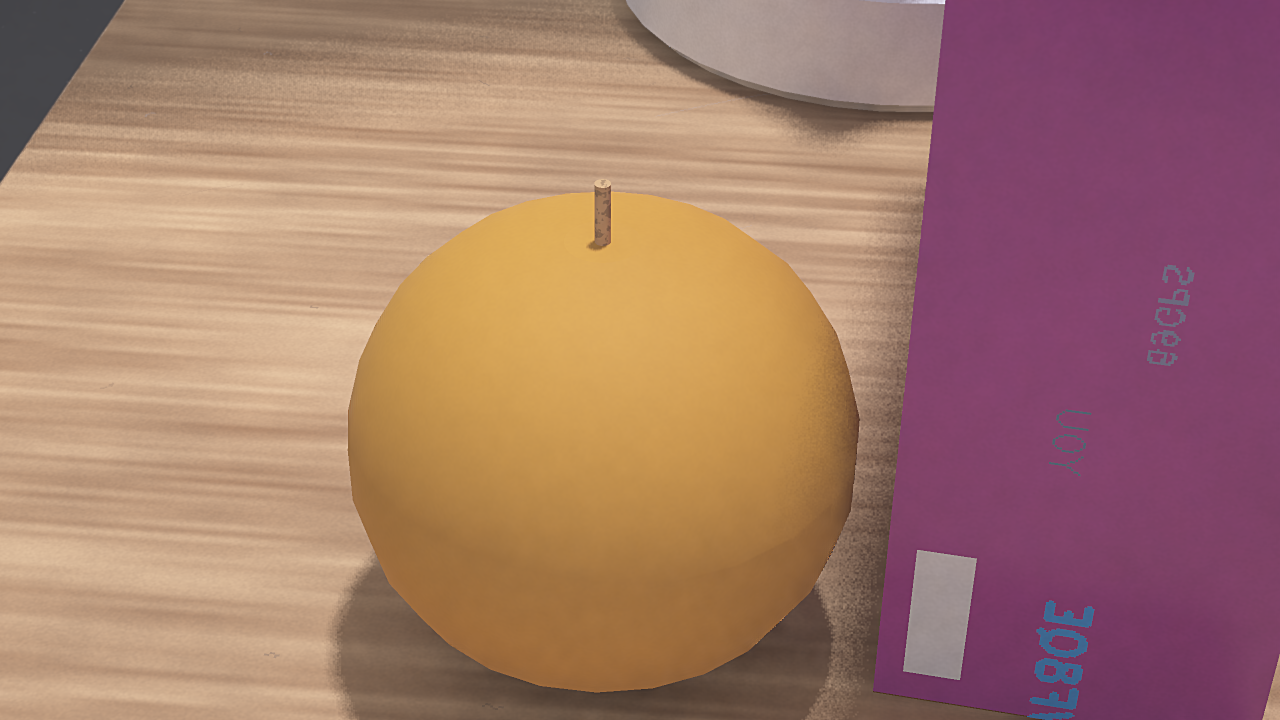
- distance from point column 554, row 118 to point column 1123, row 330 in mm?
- roughly 232 mm
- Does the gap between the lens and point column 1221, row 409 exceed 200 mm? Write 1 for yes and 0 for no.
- 1
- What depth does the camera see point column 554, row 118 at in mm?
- roughly 492 mm
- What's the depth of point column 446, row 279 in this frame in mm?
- roughly 309 mm
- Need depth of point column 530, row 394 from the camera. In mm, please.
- roughly 291 mm
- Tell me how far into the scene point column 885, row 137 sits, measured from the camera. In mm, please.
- roughly 486 mm
